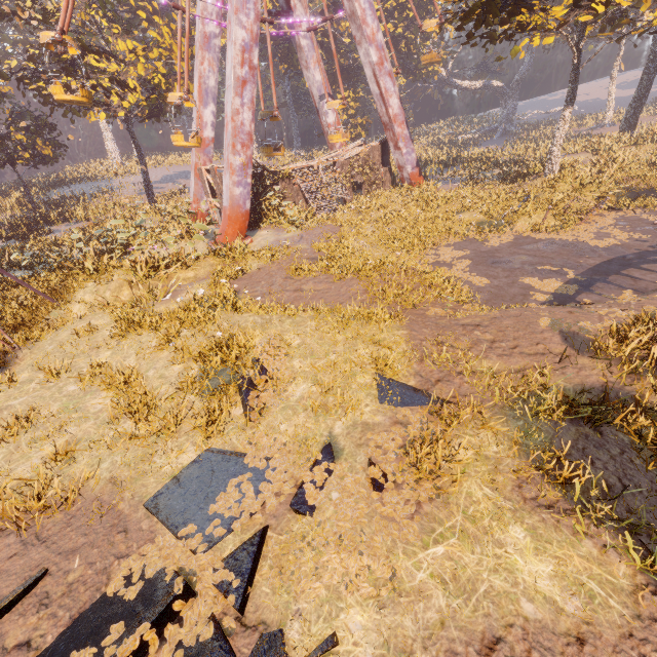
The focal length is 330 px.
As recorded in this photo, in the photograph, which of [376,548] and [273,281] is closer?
[376,548]

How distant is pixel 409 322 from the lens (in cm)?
889

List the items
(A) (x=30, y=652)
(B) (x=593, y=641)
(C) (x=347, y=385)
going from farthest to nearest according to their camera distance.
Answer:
(C) (x=347, y=385) > (A) (x=30, y=652) > (B) (x=593, y=641)

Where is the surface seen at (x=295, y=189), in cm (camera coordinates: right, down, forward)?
(-231, -965, 2278)

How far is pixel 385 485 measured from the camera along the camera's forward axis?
501cm

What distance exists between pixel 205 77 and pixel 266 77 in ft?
190

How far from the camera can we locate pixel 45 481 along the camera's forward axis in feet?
20.0

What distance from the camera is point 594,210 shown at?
15500mm

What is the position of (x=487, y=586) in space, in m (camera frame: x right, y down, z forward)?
(1.85, 3.02, 3.84)

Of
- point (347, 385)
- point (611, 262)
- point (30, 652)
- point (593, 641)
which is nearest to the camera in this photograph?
point (593, 641)

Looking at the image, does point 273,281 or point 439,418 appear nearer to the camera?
point 439,418

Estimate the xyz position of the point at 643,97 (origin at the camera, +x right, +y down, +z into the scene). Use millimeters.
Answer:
(25457, -18729, 26578)

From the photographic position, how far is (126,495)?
5.76m

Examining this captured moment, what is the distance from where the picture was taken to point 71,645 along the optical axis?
3.98 meters

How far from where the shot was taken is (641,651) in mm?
3225

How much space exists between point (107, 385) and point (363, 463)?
24.0ft

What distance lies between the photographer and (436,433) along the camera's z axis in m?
5.38

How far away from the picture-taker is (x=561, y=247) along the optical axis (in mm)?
13773

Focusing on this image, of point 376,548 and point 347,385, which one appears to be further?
point 347,385

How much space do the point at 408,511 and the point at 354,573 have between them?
3.51ft

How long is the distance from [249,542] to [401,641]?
2.30 metres

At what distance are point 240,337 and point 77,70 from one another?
1043 inches

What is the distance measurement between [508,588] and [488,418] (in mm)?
2675
